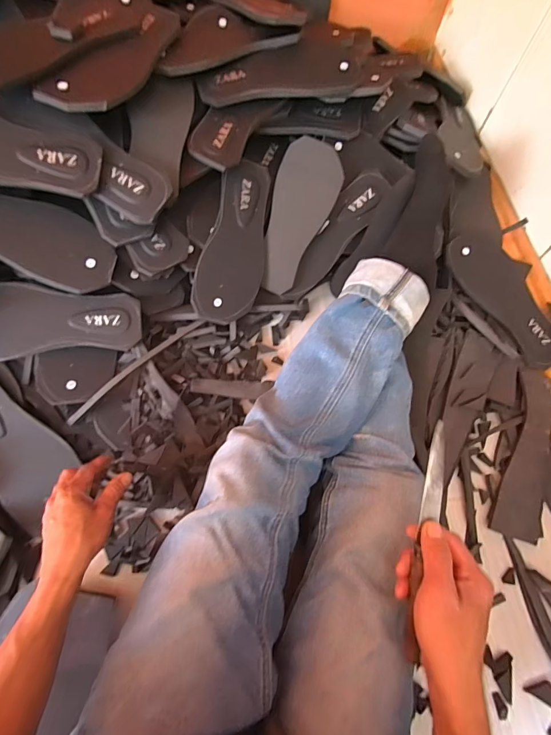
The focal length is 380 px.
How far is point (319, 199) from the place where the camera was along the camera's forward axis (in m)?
0.60

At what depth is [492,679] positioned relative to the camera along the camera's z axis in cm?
47.6

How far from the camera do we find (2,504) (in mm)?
490

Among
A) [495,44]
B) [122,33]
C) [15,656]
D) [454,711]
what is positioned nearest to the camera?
[454,711]

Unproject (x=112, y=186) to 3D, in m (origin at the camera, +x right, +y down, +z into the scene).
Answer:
(-0.216, -0.240, 0.498)

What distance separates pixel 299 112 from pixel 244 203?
179mm

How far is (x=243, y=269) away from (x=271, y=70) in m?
0.30

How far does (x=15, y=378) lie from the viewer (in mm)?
513

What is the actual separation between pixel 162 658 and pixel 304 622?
14.3 centimetres

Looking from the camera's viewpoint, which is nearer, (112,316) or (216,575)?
(216,575)

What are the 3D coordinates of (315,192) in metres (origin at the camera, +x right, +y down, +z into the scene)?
(0.065, -0.281, 0.606)

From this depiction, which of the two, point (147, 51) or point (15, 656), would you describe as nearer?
point (15, 656)

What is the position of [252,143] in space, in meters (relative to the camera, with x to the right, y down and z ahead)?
(-0.038, -0.371, 0.622)

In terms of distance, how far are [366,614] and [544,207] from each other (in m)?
0.69

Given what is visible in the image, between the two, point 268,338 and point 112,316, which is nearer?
point 112,316

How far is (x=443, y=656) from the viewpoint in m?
0.28

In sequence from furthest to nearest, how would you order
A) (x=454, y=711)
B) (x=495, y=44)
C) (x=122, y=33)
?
(x=495, y=44) > (x=122, y=33) > (x=454, y=711)

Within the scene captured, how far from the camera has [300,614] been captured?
40.3 cm

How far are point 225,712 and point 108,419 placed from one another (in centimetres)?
37.1

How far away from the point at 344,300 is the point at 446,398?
0.737ft

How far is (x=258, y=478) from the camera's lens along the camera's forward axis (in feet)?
1.27

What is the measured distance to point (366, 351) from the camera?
19.06 inches

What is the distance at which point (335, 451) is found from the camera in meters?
0.46
